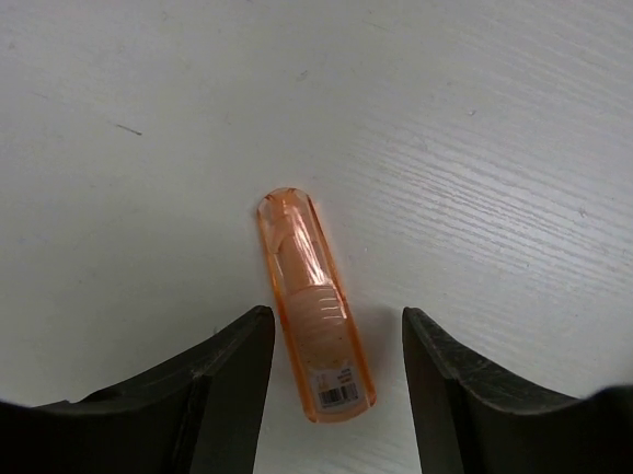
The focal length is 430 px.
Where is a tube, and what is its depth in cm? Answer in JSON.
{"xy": [307, 296], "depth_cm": 14.8}
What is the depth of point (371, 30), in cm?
15.8
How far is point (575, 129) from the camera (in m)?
0.16
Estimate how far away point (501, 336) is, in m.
0.16
